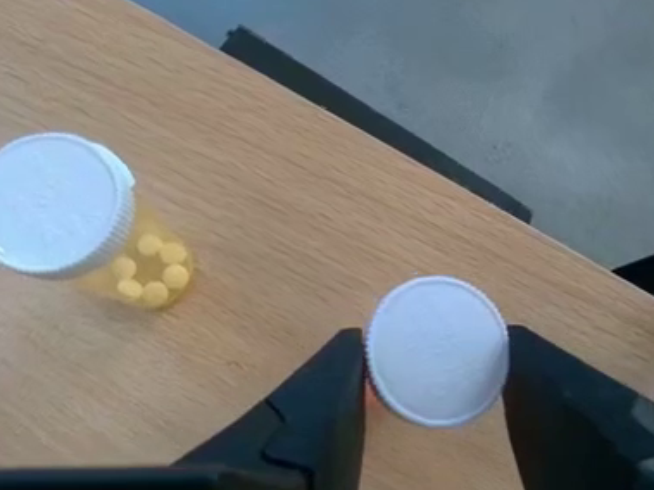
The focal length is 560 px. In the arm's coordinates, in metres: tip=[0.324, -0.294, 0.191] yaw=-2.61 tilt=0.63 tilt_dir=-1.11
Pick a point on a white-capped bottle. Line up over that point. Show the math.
White-capped bottle: pixel (433, 351)
Where the gripper would land: (440, 350)
Offset right in the image ≈ -0.003 m
Offset up in the image ≈ -0.002 m
Image right, in the arm's axes = (cos(yaw), sin(yaw)) = (cos(-2.61), sin(-2.61)) = (-0.862, -0.507)
Image up, in the arm's axes = (-sin(yaw), cos(yaw)) = (0.507, -0.862)
Move = offset right × image right + offset up × image up = -0.003 × (-0.862, -0.507) + (-0.002) × (0.507, -0.862) = (0.002, 0.003) m
Goal = tip + move = (0.324, -0.294) + (0.002, 0.003) = (0.326, -0.291) m
Length of the move = √(0.002² + 0.003²) = 0.004 m
Lined up before the move (within 0.02 m)? 0.004 < 0.02, so yes
